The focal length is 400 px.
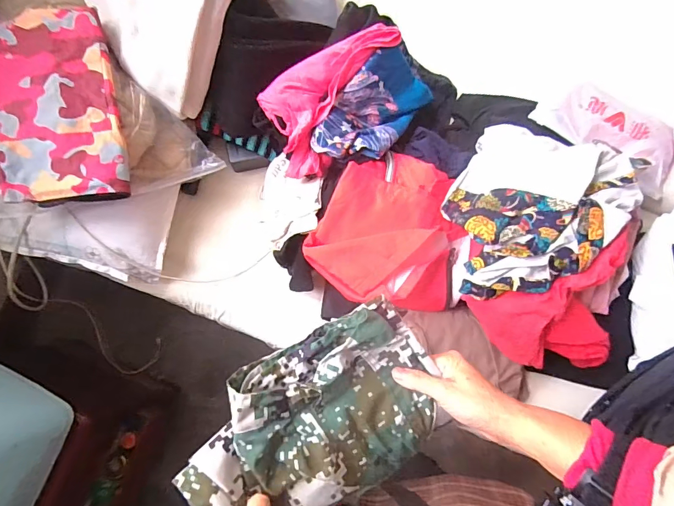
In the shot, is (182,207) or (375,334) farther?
(182,207)

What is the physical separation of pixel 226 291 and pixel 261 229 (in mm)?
143

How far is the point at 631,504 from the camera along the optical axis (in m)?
0.31

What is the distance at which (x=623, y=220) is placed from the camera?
0.58 meters

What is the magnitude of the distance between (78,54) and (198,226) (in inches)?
13.76

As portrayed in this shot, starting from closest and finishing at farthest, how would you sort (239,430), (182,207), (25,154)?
(239,430) < (25,154) < (182,207)

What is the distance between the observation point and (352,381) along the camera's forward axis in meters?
0.43

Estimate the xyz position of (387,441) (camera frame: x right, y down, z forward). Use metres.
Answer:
(0.054, 0.199, 0.427)

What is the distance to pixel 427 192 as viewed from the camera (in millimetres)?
657

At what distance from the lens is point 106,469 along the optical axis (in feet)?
3.21

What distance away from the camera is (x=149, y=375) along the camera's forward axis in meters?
1.21

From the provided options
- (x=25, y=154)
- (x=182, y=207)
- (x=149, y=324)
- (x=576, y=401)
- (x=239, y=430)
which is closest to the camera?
(x=239, y=430)

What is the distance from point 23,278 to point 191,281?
42.7 centimetres

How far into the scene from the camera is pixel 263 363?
421 millimetres

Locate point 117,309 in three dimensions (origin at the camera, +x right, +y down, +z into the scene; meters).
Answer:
(-0.622, 0.160, 1.148)

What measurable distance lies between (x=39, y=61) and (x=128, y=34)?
0.468 ft

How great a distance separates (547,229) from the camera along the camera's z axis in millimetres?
584

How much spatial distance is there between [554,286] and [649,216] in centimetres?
34.3

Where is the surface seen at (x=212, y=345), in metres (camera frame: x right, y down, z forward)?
(-0.376, 0.278, 1.222)

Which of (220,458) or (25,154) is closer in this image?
(220,458)

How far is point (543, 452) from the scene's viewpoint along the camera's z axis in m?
0.35

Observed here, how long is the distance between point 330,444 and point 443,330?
0.38 meters

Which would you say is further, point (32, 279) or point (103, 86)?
point (32, 279)
